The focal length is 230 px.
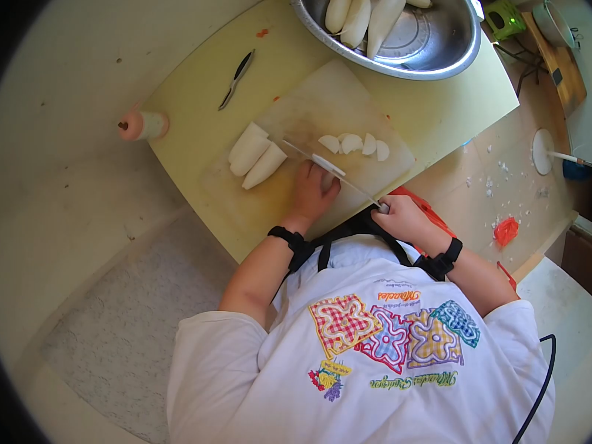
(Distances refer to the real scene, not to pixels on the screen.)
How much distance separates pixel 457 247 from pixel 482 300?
0.103 metres

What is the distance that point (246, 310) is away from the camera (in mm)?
328

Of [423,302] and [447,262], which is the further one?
[447,262]

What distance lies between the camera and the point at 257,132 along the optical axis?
43.8 centimetres

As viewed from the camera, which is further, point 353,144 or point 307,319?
point 353,144

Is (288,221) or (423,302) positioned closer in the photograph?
(423,302)

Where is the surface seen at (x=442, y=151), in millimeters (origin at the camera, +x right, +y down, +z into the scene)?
(363, -180, 460)

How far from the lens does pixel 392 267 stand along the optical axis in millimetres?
325

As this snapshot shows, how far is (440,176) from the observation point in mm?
1187

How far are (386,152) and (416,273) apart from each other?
0.277m

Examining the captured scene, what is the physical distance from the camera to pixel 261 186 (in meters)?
0.506

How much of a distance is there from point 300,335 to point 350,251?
0.772ft

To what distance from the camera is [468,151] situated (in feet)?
3.590

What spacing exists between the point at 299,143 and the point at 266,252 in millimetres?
244

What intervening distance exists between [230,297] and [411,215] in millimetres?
330

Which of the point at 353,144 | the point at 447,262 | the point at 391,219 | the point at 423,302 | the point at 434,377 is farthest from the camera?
the point at 353,144

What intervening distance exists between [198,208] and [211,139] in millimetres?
188

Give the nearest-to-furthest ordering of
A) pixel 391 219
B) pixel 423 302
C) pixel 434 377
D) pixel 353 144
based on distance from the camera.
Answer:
pixel 434 377 → pixel 423 302 → pixel 391 219 → pixel 353 144

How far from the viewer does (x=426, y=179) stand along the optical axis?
1.205 m

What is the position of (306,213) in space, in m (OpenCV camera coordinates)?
(0.020, -0.016, 0.448)

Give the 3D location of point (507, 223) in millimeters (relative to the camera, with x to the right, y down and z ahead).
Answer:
(1749, 13, 1274)

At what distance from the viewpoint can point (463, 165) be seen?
1138 mm

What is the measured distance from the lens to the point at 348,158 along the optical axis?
0.473 metres
